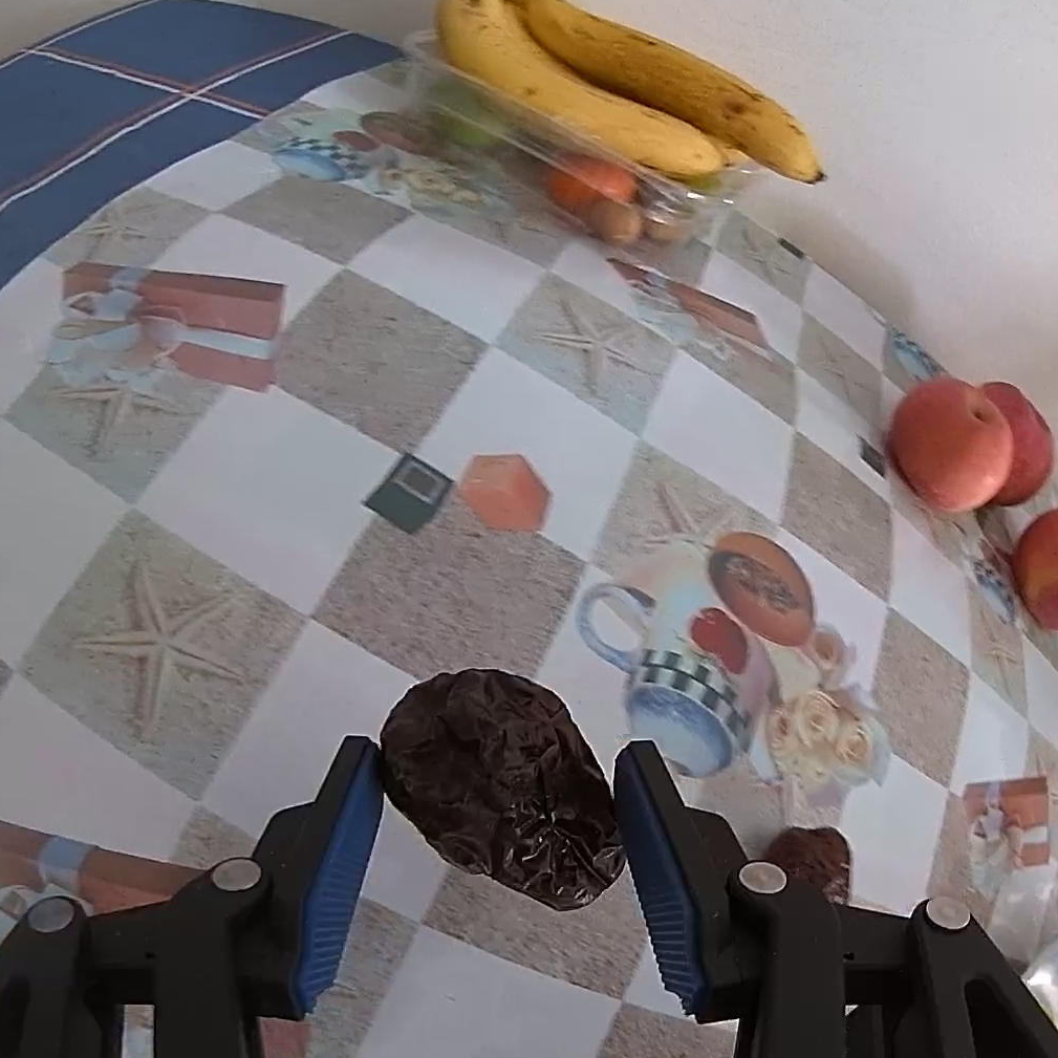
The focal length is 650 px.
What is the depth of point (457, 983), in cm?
14.5
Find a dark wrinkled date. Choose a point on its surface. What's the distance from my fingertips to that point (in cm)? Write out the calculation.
Where the fingertips would meet: pixel (489, 750), depth ≈ 13.1 cm
Dark wrinkled date: pixel (502, 805), depth ≈ 9.8 cm
Ahead = object depth - fingertip depth = 9.8 - 13.1 = -3.3 cm
Right of the fingertips ≈ 0.2 cm
Down from the fingertips ≈ 0.1 cm
Distance = √(ahead² + right² + down²) = √((-3.3)² + 0.2² + 0.1²) = 3.3 cm
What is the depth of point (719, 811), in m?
0.186
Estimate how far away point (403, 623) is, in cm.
17.9
